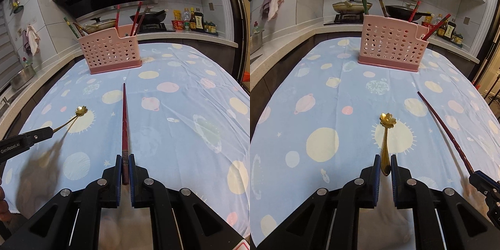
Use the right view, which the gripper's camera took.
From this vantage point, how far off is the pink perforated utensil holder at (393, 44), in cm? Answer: The depth is 26.8 cm.
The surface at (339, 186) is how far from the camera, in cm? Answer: Somewhere near 13.2 cm.
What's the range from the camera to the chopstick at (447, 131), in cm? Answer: Its depth is about 19.8 cm.
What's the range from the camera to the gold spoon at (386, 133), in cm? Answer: It's 18.6 cm away.
